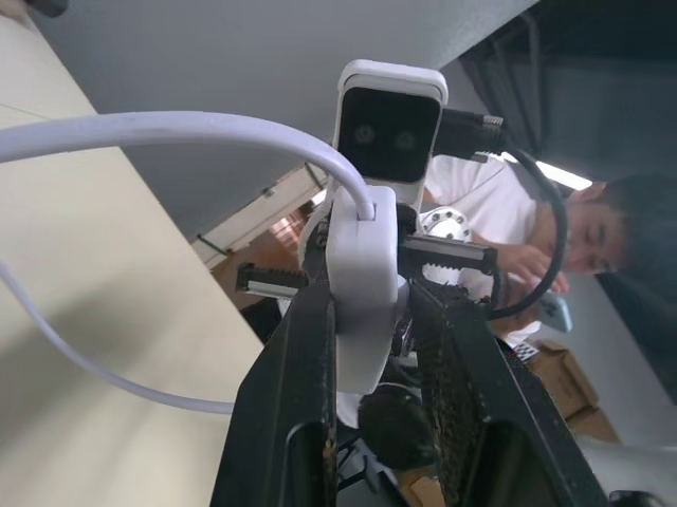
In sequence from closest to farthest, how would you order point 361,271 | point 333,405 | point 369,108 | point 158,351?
point 333,405 < point 361,271 < point 369,108 < point 158,351

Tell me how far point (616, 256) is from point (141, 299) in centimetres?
77.8

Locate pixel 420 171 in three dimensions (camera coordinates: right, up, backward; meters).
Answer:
(0.038, 0.038, -0.186)

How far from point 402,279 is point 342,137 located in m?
0.104

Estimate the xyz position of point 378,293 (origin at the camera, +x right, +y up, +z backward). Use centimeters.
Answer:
(0.9, -0.8, -8.9)

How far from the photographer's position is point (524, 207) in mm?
880

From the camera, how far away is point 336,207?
0.315 feet

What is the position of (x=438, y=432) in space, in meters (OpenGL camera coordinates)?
(0.019, -0.033, -0.076)

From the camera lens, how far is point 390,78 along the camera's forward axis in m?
0.167

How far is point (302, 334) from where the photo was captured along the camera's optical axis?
72 millimetres

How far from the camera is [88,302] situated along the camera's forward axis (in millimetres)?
325

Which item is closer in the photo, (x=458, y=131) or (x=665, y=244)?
(x=458, y=131)

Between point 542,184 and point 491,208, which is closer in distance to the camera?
point 542,184

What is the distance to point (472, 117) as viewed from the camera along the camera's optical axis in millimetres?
183

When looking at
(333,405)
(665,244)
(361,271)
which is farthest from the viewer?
(665,244)

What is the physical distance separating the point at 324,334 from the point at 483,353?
27mm

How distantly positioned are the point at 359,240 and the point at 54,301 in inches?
11.17

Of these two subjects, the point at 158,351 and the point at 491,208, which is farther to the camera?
the point at 491,208

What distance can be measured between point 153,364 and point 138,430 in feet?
0.279

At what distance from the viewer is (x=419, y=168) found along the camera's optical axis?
0.185 m

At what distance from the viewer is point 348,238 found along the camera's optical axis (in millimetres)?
88

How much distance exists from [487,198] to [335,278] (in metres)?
0.860

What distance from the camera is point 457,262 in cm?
17.7
